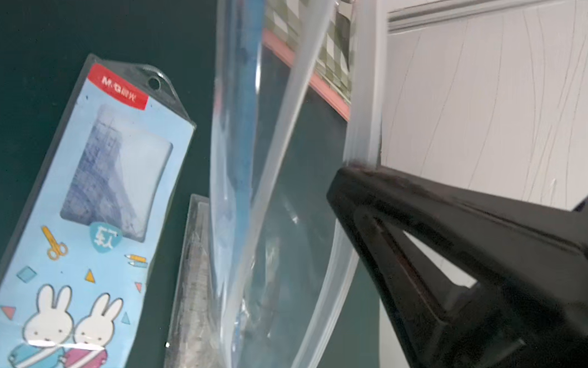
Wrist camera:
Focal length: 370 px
[request] Need the closer of the spot at pixel x=518, y=95 and the spot at pixel x=139, y=330 to the camera.
(A) the spot at pixel x=139, y=330
(B) the spot at pixel x=518, y=95
[reply] A
[request] Of the spot at pixel x=546, y=136 and the spot at pixel x=114, y=363, which has the smaller depth?
(A) the spot at pixel x=546, y=136
(B) the spot at pixel x=114, y=363
[reply] B
[request] Is the spot at pixel x=217, y=348 less than 200 mm out from the lens?
(A) No
(B) Yes
[reply] A
[request] If you stretched a string from the spot at pixel x=41, y=262 straight to the spot at pixel x=145, y=216, how long would it be?
(A) 35 mm
(B) 66 mm
[reply] B
[request] Camera-to-spot at pixel x=145, y=216 range?
(A) 284 mm
(B) 1389 mm
(C) 483 mm
(D) 819 mm
[reply] A
[request] Give me the depth of the spot at pixel x=41, y=262.
(A) 23 mm
(B) 232 mm
(C) 50 mm
(D) 108 mm
[reply] B
[request] Distance, the spot at pixel x=139, y=330 to the spot at pixel x=518, y=95?
(A) 1726 mm
(B) 1084 mm
(C) 681 mm
[reply] C
